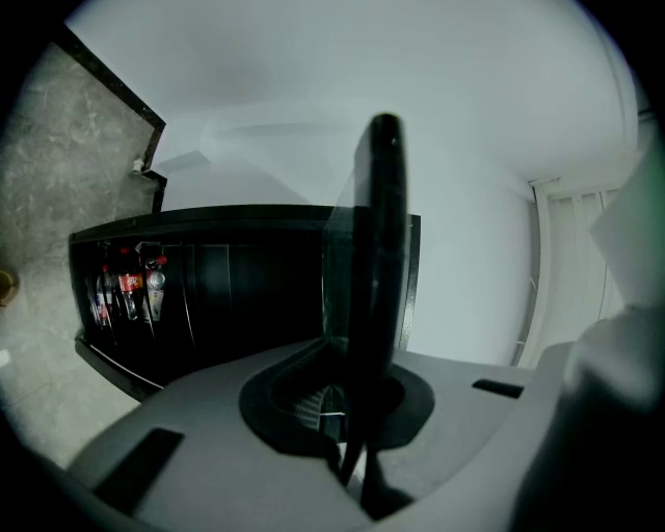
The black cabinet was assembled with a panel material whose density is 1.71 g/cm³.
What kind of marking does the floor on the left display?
The floor displays a mottled grey pattern resembling stone.
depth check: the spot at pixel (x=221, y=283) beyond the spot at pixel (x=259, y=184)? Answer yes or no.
No.
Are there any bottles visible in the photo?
Yes, there are bottles visible on the left side of the photo.
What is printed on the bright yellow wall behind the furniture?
The wall is white, not bright yellow.
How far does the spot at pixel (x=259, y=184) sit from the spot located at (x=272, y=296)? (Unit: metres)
Best guess: 0.43 m.
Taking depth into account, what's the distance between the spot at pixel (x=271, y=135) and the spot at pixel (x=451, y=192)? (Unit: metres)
They're about 0.85 m apart.
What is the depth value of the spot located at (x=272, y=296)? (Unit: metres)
I'd say 0.49 m.
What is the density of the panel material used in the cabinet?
The density of the panel material is 1.71 g/cm³.
